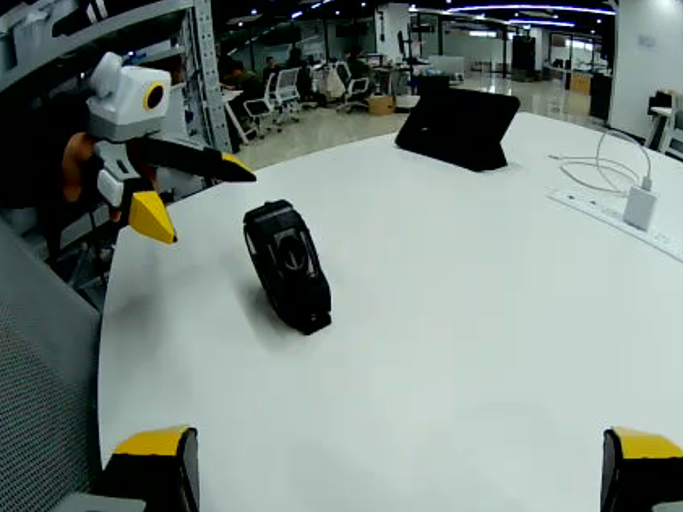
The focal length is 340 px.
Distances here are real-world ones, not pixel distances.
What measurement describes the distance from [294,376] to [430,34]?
22.144 ft

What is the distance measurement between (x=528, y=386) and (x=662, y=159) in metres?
0.813

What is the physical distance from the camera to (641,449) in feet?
0.190

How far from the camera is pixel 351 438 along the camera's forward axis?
0.599ft

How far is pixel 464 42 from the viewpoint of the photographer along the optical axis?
5.137 meters

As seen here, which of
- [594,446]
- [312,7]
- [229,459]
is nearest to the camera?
[594,446]

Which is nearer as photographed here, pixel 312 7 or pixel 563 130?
pixel 563 130

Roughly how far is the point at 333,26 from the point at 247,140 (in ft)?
10.349

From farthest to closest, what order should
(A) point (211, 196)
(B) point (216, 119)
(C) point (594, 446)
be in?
1. (B) point (216, 119)
2. (A) point (211, 196)
3. (C) point (594, 446)

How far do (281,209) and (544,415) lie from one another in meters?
0.231

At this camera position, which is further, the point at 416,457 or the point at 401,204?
the point at 401,204

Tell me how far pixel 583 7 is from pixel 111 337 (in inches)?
275.07

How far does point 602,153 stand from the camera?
22.56 inches

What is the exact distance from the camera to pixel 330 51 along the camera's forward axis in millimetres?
5693

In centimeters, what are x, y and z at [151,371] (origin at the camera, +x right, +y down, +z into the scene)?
(-16.4, 9.4, 24.9)

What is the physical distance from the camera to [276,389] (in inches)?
8.72

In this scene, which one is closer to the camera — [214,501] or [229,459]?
[214,501]

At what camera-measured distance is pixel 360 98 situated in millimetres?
5083

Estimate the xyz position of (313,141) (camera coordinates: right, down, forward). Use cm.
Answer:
(-33.7, -130.3, 379.5)

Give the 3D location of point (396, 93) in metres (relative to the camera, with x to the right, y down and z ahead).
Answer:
(0.776, -2.506, 4.824)

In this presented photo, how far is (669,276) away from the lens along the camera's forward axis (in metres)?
0.236

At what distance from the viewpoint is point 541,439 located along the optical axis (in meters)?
0.153

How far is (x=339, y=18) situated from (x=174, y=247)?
680.2 cm
